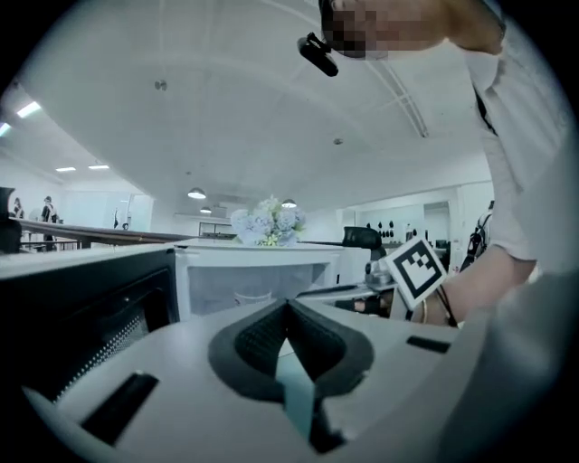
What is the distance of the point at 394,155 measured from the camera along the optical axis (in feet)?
8.661

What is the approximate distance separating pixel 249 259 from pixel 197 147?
14.571ft

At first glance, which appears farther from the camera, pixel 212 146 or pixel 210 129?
pixel 212 146

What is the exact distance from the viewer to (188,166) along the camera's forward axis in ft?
12.354

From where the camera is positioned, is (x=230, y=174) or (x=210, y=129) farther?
(x=230, y=174)

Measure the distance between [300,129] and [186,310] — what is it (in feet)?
11.891

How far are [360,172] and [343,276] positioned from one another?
4.138m

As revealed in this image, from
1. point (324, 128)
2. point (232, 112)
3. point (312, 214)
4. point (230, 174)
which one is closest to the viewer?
point (232, 112)

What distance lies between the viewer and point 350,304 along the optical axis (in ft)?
0.476

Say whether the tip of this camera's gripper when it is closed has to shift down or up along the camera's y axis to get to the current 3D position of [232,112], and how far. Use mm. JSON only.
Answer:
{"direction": "up", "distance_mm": 2506}

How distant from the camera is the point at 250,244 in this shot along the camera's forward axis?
23.2cm

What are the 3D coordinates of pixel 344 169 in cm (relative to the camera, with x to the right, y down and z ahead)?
(173.5, -194.3, 393.8)

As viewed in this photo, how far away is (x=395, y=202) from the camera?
3.941 meters

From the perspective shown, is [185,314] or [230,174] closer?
[185,314]

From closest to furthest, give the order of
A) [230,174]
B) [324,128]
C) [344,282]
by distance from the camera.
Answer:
[344,282] < [324,128] < [230,174]

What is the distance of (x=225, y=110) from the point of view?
209.4cm

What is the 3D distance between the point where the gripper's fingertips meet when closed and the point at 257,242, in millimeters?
141

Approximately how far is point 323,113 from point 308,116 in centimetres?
30.7

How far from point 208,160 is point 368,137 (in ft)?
15.186

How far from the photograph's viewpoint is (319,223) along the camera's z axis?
17.722ft

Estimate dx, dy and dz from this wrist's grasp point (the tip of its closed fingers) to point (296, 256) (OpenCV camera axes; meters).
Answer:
(0.004, -0.006, 0.135)

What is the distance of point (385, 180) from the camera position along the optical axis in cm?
292.0

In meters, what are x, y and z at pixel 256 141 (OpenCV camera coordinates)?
(-0.864, -2.346, 3.152)

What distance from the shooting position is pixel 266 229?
0.789 ft

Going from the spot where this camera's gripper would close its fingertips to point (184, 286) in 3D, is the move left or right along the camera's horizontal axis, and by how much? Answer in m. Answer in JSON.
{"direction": "left", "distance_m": 0.159}

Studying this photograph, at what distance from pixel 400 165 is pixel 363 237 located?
313.3cm

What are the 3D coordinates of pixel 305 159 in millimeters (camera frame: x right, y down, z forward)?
(492, -2209, 3927)
